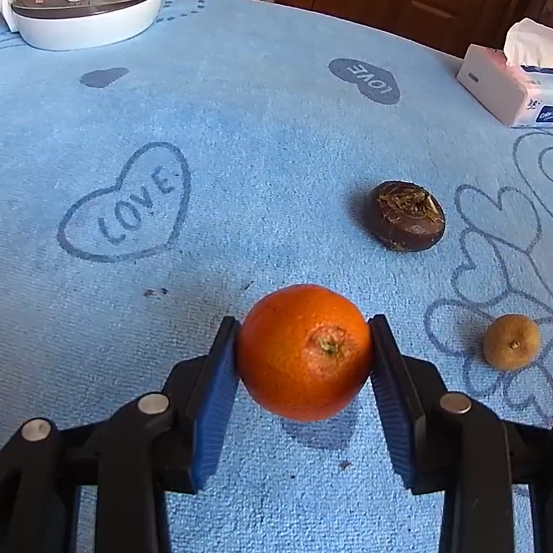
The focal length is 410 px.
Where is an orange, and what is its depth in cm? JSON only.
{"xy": [302, 345], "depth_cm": 9.8}
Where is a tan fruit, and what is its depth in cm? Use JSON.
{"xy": [511, 339], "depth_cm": 15.6}
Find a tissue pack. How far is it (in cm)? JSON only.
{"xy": [522, 84], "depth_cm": 32.2}
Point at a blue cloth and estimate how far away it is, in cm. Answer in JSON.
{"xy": [18, 229], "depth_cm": 15.3}
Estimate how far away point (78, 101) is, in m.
0.221
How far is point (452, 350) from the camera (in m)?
0.168
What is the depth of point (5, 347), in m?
0.118
